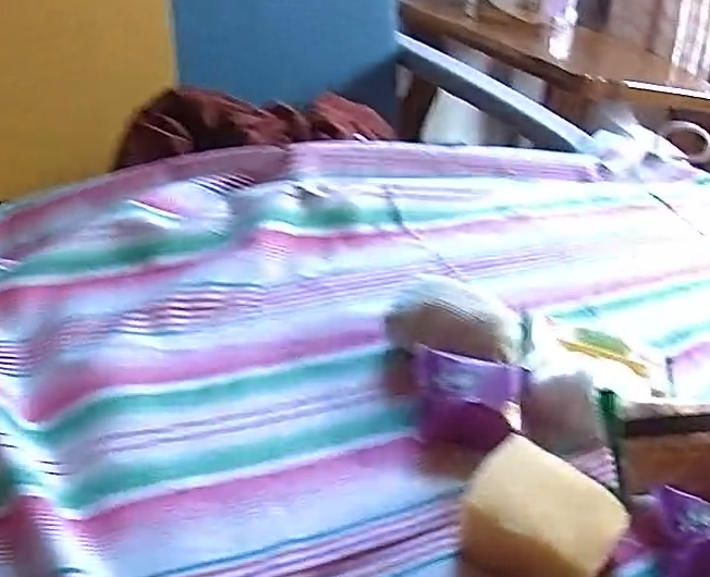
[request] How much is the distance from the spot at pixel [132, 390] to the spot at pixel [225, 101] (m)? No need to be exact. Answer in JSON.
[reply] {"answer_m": 0.47}
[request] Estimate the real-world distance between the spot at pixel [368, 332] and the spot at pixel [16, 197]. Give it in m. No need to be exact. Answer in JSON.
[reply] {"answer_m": 0.68}
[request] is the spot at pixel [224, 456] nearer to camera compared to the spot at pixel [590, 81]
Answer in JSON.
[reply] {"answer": true}
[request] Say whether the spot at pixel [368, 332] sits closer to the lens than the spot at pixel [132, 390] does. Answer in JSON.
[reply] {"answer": false}
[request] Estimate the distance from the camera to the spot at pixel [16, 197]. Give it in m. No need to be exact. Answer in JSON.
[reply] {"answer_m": 0.85}
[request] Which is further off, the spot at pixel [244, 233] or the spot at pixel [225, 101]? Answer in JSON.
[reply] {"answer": "spot at pixel [225, 101]"}
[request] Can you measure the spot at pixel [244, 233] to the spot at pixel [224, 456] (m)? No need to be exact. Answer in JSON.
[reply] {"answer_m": 0.18}
